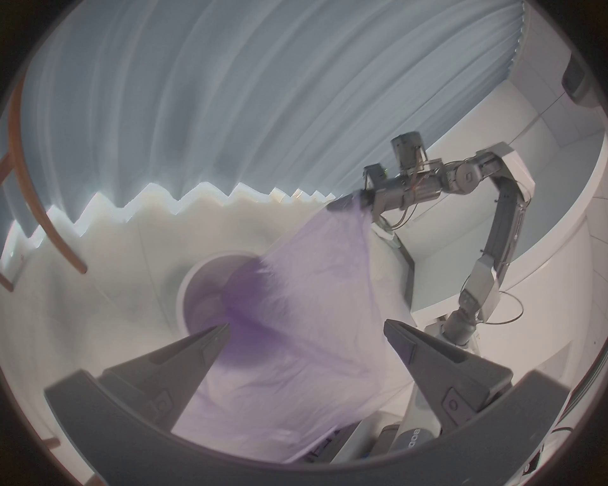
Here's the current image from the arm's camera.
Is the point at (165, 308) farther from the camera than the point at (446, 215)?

No.

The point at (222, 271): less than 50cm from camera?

Yes.

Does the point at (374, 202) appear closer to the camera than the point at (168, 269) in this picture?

Yes.

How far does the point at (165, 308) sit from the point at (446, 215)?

243.6cm.

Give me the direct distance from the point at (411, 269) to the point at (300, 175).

179.7cm.

